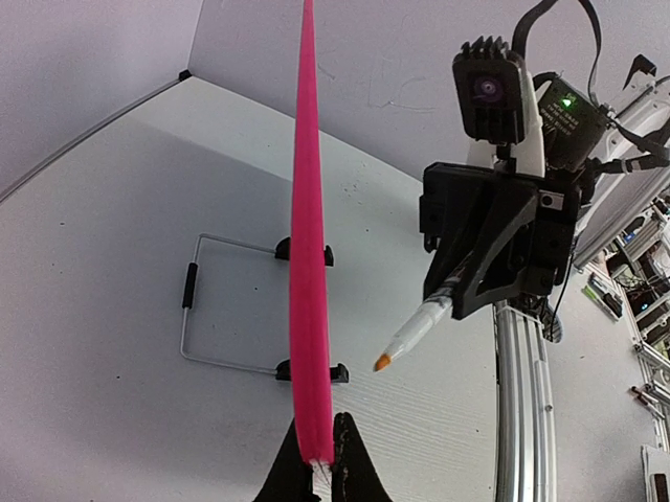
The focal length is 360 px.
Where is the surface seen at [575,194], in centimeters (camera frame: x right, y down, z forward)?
(14.7, -3.0, 17.3)

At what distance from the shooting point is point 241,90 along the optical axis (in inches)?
28.55

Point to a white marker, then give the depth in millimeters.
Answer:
[414,335], 131 millimeters

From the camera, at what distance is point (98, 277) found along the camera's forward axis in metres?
0.332

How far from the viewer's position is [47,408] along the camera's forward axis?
8.96 inches

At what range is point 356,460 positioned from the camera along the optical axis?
68 millimetres

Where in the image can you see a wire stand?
(191, 284)

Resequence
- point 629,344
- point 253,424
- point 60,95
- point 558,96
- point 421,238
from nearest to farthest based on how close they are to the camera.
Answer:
point 558,96, point 253,424, point 60,95, point 421,238, point 629,344

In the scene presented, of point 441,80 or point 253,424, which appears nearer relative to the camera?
point 253,424

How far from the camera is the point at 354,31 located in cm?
59.0

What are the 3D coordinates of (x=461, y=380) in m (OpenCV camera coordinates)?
(0.176, 0.177, 0.421)

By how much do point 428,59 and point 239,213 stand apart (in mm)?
450

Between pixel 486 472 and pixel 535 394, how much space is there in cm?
15.7

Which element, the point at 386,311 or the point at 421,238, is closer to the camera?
the point at 386,311

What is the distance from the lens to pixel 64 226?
350mm

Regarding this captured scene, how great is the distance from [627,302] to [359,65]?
992 millimetres

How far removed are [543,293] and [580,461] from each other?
43.3 cm

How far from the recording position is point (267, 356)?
1.162 feet

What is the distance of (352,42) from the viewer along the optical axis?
60.4cm
